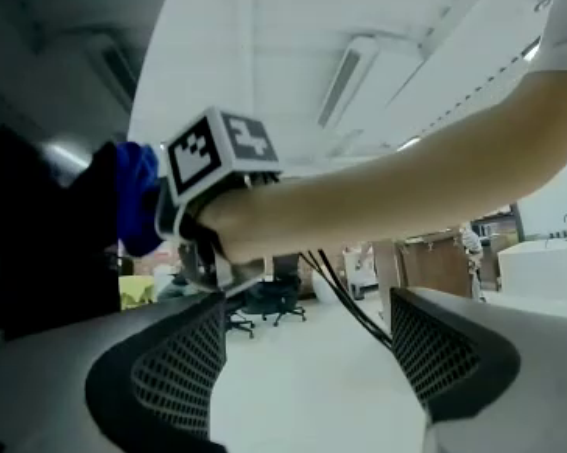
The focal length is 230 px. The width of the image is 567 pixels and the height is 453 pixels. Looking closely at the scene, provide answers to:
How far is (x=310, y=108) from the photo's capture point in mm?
2986

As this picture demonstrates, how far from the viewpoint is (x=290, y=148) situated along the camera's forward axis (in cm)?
429.3

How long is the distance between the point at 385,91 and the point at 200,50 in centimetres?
201.8

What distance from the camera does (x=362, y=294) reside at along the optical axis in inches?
159.37

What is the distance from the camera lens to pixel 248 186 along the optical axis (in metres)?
0.20

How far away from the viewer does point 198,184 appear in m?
0.17

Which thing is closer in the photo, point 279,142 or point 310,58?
point 310,58

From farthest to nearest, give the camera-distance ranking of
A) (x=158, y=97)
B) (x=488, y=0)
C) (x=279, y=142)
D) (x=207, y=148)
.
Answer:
(x=279, y=142) → (x=158, y=97) → (x=488, y=0) → (x=207, y=148)

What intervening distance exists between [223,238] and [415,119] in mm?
4082

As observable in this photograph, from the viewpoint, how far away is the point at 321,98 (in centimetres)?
275.4

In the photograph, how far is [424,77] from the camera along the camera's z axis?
2152 millimetres

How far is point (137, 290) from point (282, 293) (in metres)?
2.33

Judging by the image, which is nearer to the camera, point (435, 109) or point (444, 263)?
point (444, 263)

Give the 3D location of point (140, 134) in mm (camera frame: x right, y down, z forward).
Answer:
(-2332, -1369, 3362)

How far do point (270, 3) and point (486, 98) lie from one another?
135.10 inches

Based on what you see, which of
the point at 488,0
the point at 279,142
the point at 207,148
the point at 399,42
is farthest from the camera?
the point at 279,142

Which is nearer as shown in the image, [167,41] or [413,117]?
[167,41]

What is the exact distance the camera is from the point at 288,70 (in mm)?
2207

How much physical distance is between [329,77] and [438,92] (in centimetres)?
166.6

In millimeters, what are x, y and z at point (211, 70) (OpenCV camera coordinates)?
(-815, -1596, 2114)

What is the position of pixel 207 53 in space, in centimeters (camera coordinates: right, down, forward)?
(-78.6, -161.9, 186.4)

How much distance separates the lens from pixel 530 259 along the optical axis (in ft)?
6.20

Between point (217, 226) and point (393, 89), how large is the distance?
9.120ft
